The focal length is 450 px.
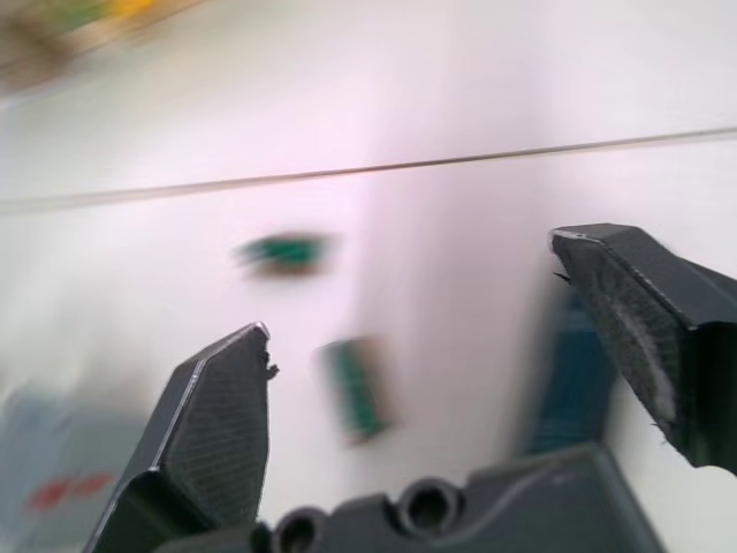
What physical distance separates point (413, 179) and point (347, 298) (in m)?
0.072

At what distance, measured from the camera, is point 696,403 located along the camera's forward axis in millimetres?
64

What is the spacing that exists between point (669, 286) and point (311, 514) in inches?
2.36

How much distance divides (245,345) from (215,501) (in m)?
0.037

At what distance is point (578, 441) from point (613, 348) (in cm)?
9.5

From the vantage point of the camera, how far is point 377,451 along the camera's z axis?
0.601 feet

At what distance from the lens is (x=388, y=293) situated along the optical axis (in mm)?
210

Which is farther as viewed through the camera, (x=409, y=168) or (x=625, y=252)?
(x=409, y=168)

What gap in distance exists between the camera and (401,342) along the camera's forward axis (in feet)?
0.653

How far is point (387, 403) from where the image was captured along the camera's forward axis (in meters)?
0.190

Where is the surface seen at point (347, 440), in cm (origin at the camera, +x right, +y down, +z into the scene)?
(-0.9, 6.9, 18.7)

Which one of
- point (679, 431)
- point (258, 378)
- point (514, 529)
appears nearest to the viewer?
point (514, 529)

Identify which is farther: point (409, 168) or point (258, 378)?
point (409, 168)

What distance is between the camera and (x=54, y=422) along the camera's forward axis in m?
0.228

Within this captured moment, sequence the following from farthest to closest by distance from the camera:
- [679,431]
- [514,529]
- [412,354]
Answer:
[412,354]
[679,431]
[514,529]

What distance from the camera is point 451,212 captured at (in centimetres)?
22.0

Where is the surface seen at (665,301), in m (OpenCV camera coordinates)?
(0.042, 0.004, 0.064)

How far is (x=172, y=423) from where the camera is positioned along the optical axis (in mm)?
69

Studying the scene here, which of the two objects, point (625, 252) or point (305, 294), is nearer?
point (625, 252)

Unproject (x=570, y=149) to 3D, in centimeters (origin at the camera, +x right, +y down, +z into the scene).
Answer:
(9.8, -6.1, 21.9)

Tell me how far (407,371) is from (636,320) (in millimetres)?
128

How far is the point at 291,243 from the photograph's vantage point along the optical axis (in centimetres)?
23.3

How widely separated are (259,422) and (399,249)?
0.456ft
